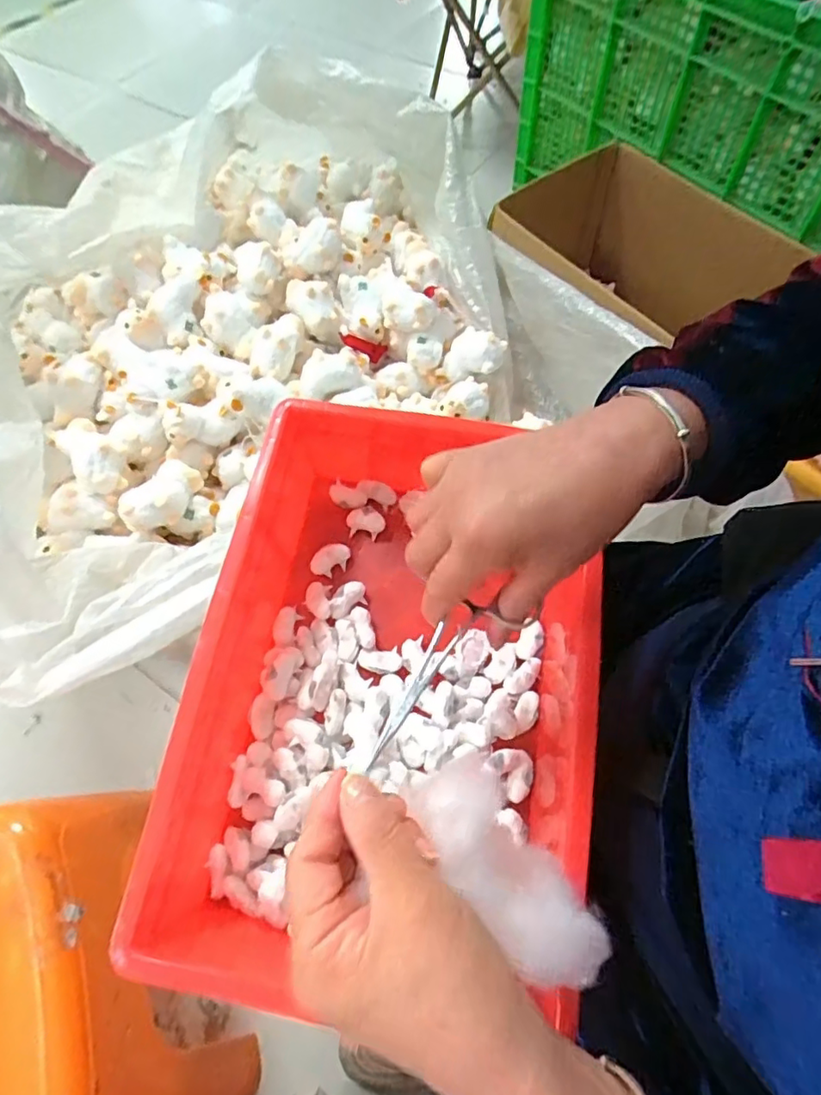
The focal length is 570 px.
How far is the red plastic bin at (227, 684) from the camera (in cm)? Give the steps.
Endpoints: (299, 400), (299, 1021)
Physical size ~ 42.5 cm
Apparent size = 1021 - 400 = 621 px
Depth = focal length * physical size / apparent size = 570 * 42.5 / 621 = 39.0 cm
